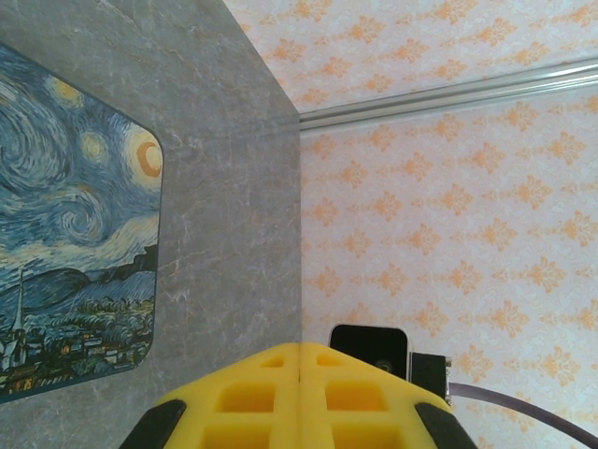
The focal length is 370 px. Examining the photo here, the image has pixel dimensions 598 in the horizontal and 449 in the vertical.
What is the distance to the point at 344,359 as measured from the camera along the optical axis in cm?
8.1

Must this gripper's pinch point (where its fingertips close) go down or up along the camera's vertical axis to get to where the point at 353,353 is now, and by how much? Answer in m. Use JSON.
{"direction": "down", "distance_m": 0.033}

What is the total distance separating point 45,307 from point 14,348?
1.7 cm

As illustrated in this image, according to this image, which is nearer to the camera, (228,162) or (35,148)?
(35,148)

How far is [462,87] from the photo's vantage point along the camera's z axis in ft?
2.229

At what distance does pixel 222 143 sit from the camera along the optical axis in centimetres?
43.7

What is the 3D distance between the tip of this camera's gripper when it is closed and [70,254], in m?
0.116

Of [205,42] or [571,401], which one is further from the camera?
[571,401]

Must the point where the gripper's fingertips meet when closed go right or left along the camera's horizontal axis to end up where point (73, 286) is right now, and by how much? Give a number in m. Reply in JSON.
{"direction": "left", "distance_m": 0.095}

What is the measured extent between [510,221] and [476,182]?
0.292ft

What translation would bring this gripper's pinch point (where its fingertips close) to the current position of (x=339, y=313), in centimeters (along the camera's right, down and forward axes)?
(8.5, 13.4, 60.9)

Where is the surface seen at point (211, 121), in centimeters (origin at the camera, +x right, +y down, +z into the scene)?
(-9.4, -11.8, 41.7)

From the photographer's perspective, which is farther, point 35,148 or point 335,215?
point 335,215

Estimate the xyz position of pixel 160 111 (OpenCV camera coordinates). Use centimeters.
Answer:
(-12.2, -10.3, 33.2)

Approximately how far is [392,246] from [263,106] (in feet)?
1.139

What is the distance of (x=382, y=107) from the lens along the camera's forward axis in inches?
28.79

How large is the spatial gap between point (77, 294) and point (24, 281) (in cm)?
2.3

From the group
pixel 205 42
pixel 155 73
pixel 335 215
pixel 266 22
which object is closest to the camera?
pixel 155 73

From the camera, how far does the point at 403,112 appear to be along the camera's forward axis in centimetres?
72.0

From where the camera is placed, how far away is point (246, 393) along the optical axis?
72 mm

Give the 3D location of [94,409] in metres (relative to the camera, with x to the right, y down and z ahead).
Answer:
(-0.134, 0.123, 0.244)

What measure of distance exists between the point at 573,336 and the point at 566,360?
0.039m

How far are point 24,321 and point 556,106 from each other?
795 mm

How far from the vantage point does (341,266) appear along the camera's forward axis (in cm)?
71.9

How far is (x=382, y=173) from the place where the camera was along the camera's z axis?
28.58 inches

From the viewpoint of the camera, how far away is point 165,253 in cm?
32.5

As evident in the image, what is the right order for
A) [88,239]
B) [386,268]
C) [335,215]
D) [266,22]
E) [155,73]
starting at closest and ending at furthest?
[88,239], [155,73], [266,22], [386,268], [335,215]
